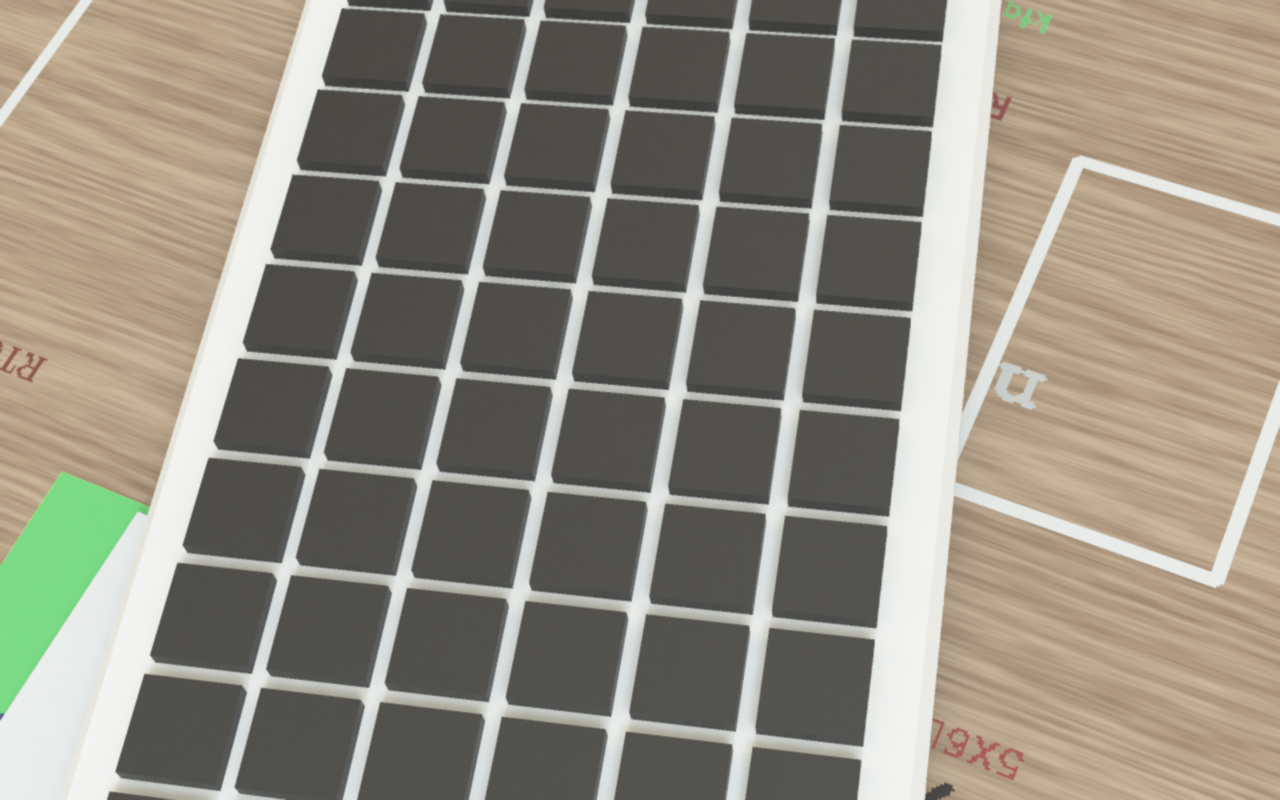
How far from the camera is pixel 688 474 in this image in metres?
0.318

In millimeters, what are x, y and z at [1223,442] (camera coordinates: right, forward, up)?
(97, 333, -7)

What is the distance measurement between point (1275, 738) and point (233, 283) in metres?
0.188

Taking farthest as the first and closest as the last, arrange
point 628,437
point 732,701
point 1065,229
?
point 1065,229
point 628,437
point 732,701

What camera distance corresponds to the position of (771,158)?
1.138 feet

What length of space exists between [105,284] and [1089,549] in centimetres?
18.4

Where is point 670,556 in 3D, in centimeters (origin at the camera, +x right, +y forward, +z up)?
(0.5, 31.1, -2.4)

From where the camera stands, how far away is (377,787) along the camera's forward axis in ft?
0.977

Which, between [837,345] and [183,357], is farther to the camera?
[183,357]

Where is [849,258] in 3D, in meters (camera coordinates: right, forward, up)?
(0.035, 0.335, 0.024)

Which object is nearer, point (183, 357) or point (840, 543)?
point (840, 543)

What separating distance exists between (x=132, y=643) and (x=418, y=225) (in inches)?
3.38

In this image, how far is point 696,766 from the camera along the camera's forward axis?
29.4 centimetres

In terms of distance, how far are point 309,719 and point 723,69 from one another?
0.137m

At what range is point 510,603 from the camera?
31.4cm

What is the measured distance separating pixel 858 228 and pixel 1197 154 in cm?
7.0

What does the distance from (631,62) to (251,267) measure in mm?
78

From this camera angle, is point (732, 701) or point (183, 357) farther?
point (183, 357)

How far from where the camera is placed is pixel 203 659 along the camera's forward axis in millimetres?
311

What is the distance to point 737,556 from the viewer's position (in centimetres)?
31.0

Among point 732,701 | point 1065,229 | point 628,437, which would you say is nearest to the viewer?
point 732,701

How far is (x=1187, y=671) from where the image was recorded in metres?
0.314

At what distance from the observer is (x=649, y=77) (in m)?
0.358
